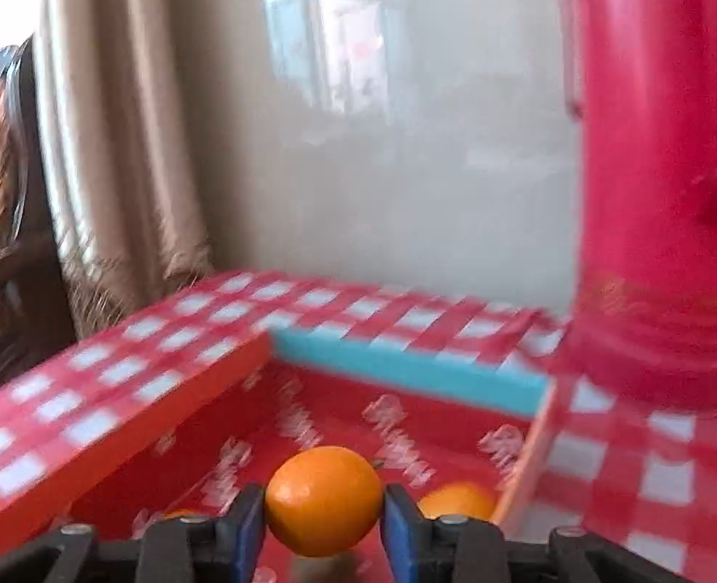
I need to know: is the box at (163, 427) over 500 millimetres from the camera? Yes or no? no
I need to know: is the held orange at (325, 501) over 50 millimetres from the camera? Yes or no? yes
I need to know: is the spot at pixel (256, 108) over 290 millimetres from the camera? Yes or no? yes
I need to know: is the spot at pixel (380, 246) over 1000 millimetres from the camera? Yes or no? no
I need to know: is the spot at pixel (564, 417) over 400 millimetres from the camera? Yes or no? no
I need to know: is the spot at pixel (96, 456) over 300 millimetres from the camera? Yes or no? no
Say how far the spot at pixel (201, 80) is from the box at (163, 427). 520 millimetres
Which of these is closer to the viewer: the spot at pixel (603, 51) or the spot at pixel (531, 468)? the spot at pixel (531, 468)
